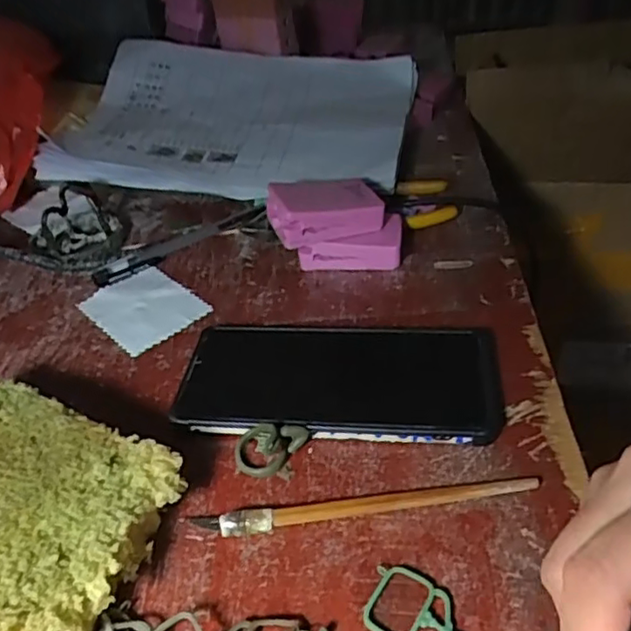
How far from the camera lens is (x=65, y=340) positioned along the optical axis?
0.401 metres

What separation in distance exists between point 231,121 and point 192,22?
0.510 ft

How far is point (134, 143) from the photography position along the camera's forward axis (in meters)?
0.558

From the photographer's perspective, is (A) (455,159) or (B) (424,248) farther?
(A) (455,159)

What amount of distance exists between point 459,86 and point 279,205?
12.48 inches

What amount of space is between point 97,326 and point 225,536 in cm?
19.2

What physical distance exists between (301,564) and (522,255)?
0.494m

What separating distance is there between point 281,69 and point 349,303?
1.162 feet

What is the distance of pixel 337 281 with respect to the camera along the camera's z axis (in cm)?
42.3

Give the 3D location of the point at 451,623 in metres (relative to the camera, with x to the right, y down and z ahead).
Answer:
(0.051, 0.116, 0.235)

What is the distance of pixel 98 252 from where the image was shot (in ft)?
1.536

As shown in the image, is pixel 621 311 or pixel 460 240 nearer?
pixel 460 240

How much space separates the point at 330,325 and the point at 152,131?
30.3 centimetres

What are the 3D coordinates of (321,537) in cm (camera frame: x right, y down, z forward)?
(0.2, 9.7, 27.3)

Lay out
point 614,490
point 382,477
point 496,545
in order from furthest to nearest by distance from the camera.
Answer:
point 382,477 > point 496,545 > point 614,490

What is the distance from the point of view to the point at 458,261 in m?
0.426

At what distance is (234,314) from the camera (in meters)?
0.406

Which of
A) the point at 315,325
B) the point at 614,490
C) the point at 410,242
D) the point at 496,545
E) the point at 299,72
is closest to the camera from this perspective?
the point at 614,490

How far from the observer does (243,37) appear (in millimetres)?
670

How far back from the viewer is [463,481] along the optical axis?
0.290m

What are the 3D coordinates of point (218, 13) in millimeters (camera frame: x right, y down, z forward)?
(-103, -319, 662)

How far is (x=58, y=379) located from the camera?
14.70 inches

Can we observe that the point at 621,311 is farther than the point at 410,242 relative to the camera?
Yes
